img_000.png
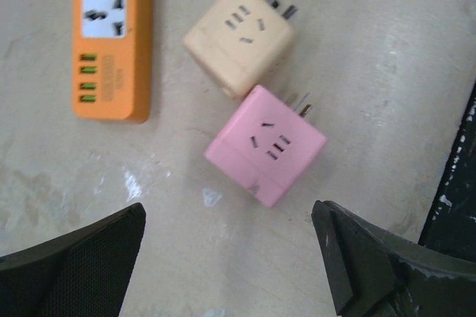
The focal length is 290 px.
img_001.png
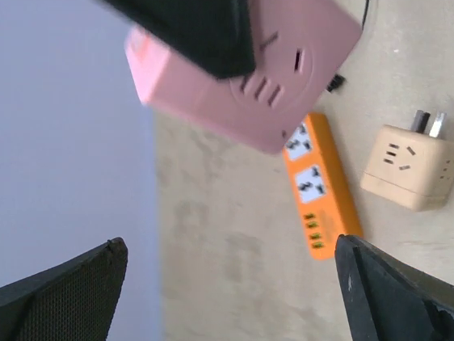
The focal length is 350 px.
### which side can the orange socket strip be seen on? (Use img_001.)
right

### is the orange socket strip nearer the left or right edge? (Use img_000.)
left

